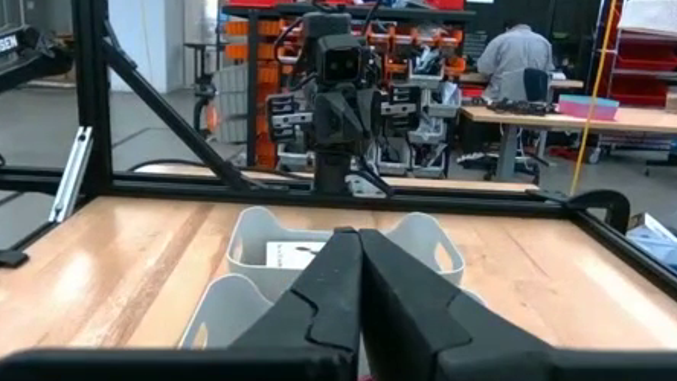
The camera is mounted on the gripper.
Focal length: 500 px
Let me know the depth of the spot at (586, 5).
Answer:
449 cm
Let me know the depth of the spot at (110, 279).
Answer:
50 cm
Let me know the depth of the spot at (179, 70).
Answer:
488 cm
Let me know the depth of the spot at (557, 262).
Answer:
62 cm
